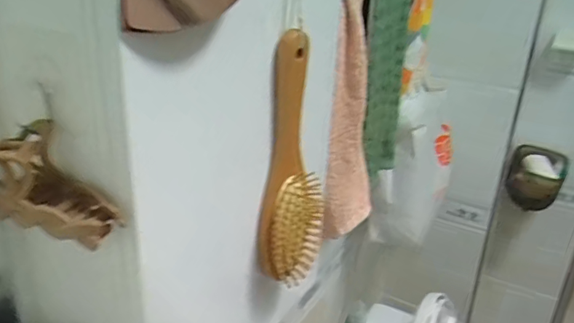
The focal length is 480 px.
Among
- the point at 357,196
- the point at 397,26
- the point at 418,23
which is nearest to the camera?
the point at 357,196

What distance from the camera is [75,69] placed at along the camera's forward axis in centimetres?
24.8

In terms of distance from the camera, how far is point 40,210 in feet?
0.82

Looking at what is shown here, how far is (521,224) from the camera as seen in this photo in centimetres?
154.7

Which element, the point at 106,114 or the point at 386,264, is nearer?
the point at 106,114

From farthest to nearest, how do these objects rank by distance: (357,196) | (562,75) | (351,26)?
(562,75) → (357,196) → (351,26)

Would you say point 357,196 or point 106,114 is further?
point 357,196

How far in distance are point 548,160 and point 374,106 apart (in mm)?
987

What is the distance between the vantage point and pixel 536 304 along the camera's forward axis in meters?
1.74

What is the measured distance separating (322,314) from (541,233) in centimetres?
91.6

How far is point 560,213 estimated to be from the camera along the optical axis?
1.54 m

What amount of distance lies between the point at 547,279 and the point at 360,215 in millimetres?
1421

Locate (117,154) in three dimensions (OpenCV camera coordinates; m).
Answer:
(-0.090, -0.004, 0.256)

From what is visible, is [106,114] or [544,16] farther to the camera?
[544,16]

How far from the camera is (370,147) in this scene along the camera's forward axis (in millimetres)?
801

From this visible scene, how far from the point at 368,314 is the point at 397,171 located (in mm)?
430

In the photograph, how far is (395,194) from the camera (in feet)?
3.11

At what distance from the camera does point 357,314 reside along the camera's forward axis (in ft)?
3.79

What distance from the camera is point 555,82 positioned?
136.5cm

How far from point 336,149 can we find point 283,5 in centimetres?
24.6

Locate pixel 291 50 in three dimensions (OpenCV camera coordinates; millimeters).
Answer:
(3, -81, 352)

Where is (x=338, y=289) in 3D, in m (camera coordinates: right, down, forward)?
(0.120, 0.301, 1.124)

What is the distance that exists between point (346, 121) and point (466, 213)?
87.8 centimetres
